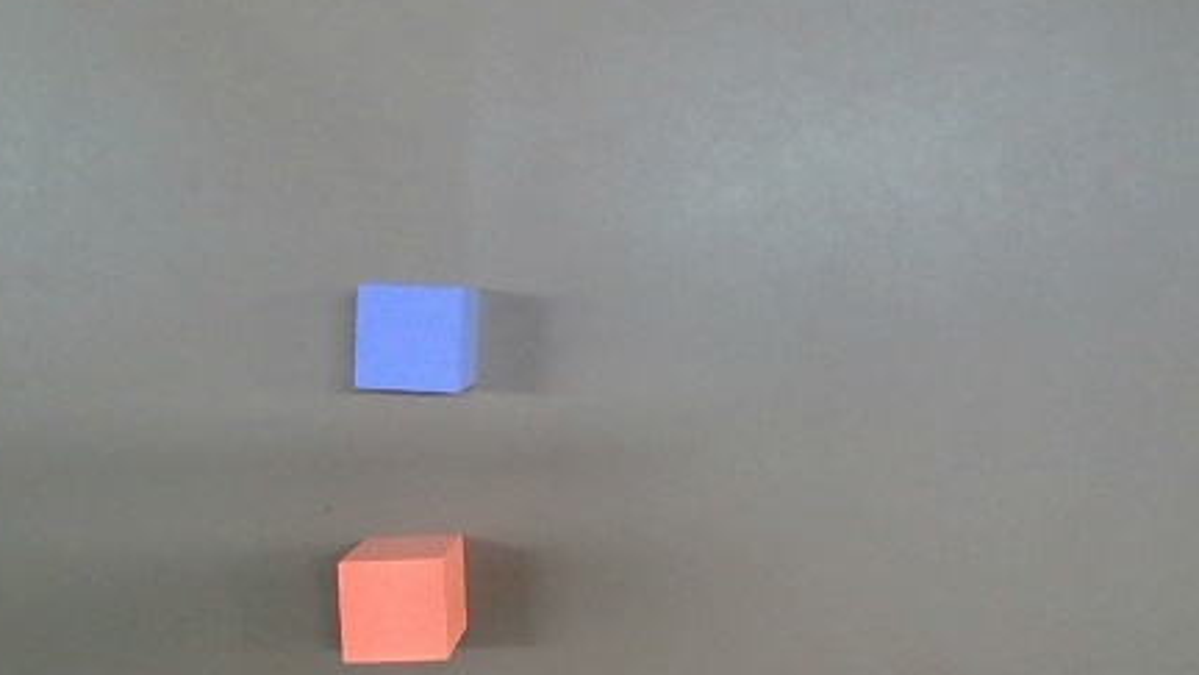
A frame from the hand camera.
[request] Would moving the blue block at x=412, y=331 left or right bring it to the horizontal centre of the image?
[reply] Right.
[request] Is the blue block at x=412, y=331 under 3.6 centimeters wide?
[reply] Nope.
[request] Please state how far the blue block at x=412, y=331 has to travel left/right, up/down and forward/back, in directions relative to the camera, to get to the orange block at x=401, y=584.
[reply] Left: 0.8 centimeters; down: 14.7 centimeters; forward: 0.6 centimeters.
